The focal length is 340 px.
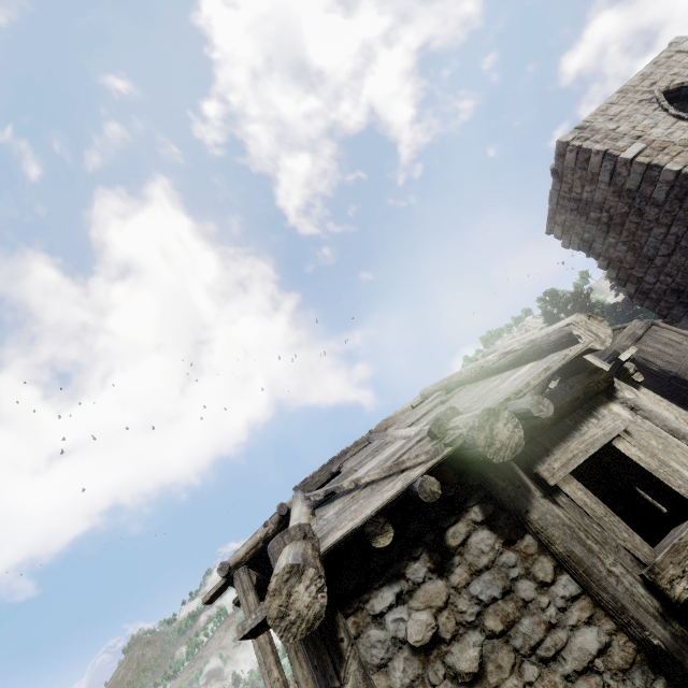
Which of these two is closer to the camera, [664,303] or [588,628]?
[588,628]

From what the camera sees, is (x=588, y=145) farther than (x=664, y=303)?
No

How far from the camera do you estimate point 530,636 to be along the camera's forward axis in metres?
3.16

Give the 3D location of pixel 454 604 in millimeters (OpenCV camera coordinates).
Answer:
(1098, 2598, 3428)

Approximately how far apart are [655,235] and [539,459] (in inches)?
462

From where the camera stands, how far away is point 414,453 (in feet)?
15.5

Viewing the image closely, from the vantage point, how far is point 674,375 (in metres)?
15.2

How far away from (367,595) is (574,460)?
2.87 m

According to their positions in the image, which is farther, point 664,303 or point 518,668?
point 664,303

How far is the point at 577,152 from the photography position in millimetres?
11547

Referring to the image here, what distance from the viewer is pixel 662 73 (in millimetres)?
11625

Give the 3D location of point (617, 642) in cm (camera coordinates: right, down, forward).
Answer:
(241, 263, 303)

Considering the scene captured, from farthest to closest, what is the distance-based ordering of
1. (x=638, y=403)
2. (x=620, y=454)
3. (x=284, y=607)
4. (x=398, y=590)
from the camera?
(x=638, y=403) > (x=620, y=454) > (x=398, y=590) > (x=284, y=607)

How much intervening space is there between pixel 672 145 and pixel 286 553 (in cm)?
1455

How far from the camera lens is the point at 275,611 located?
9.78 ft

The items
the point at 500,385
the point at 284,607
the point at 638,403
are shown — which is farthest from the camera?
the point at 500,385

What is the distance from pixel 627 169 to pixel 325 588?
14015 mm

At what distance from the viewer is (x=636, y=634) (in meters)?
2.99

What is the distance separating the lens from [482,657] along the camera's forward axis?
3092 millimetres

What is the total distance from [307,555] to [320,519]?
4.41ft

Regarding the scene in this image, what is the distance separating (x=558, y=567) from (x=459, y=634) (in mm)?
1195

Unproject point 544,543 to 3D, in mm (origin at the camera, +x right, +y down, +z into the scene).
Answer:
(2085, 2074, 3578)

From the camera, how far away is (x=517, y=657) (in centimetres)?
309
